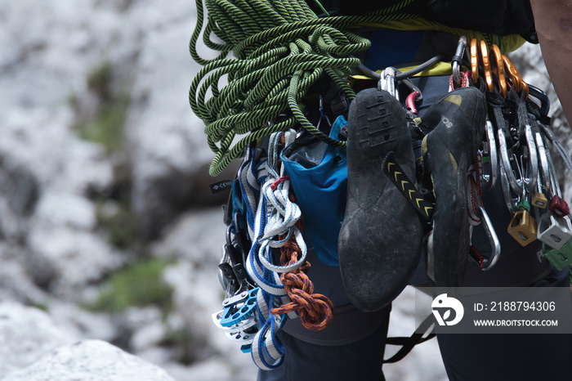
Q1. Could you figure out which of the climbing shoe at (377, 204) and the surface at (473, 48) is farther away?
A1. surface at (473, 48)

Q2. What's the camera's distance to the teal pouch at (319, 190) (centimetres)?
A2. 109.0

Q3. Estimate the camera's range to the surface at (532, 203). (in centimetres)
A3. 108.0

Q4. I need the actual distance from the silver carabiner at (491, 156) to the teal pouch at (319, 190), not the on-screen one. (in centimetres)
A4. 21.9

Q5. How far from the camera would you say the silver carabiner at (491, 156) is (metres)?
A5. 1.082

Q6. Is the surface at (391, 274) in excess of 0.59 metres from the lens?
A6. yes

